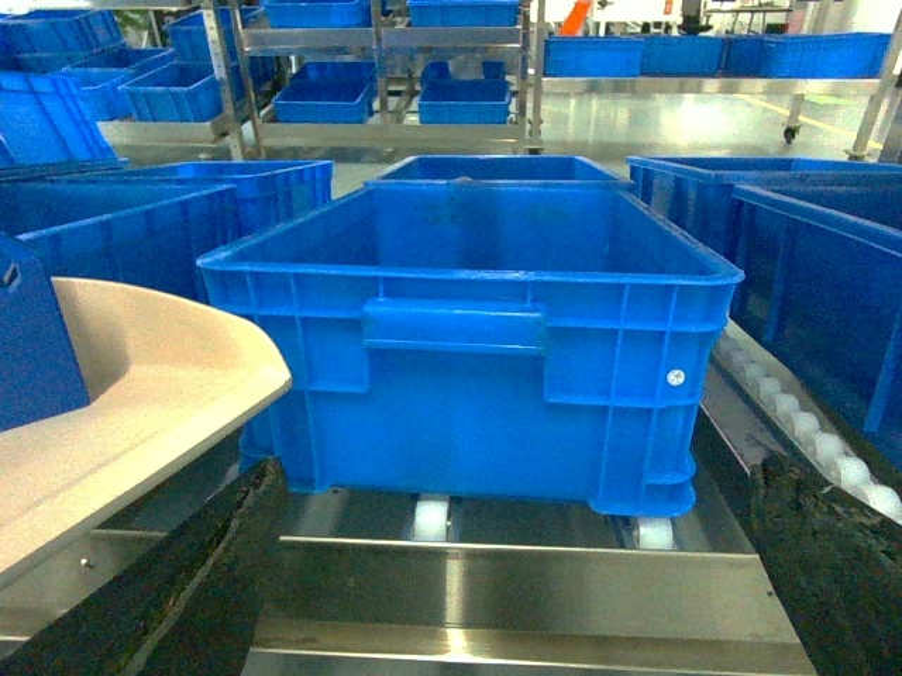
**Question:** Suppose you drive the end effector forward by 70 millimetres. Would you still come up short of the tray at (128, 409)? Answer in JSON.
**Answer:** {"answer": true}

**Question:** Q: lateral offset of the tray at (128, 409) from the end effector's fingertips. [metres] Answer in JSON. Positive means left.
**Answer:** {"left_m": 0.182}

